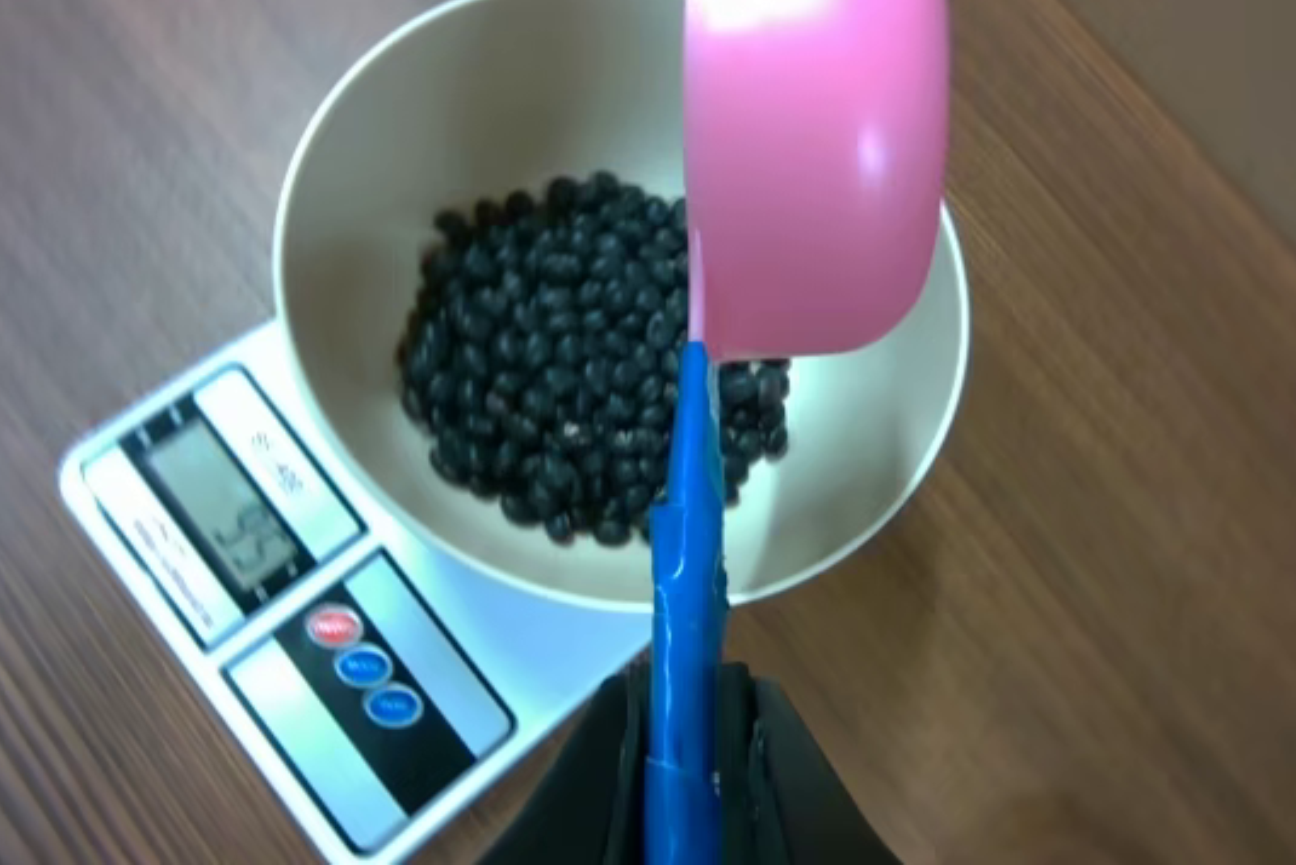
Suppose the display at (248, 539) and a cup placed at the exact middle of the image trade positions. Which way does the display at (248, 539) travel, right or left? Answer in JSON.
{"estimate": "right"}
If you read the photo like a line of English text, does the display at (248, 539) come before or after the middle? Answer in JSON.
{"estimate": "before"}
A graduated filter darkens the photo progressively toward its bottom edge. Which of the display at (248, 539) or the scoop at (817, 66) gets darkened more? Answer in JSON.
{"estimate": "the display"}
